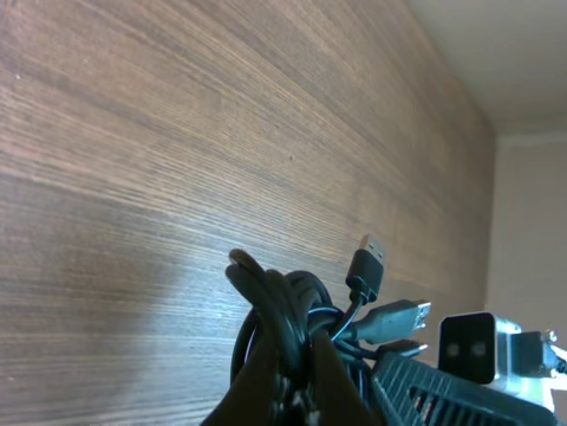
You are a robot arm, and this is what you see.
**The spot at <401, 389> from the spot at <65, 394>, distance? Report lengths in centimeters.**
Just about 18.6 centimeters.

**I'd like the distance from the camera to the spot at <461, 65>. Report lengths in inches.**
Close to 25.8 inches.

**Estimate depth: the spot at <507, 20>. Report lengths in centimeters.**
Close to 54.2 centimeters.

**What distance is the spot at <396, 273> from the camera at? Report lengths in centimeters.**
Maybe 51.0 centimeters.

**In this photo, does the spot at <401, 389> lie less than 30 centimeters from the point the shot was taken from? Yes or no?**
yes

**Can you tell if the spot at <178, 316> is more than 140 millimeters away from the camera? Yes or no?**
yes

